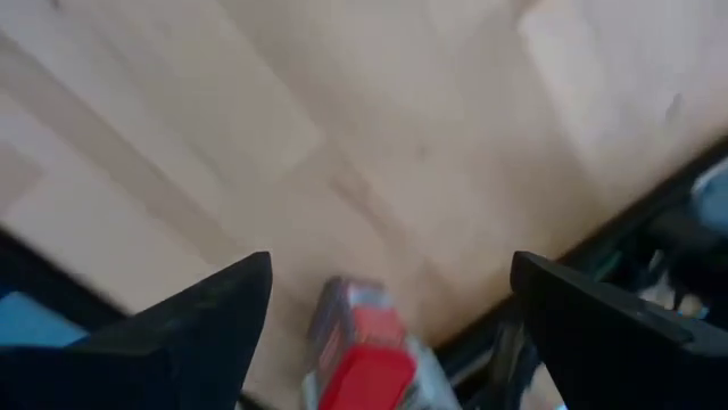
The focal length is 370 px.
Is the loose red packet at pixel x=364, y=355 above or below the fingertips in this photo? below
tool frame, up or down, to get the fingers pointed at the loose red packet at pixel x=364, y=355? down
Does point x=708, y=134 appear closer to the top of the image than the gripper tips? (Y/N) Y
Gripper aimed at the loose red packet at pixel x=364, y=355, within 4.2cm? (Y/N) N
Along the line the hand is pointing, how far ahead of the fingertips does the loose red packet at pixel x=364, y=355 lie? 7.7cm
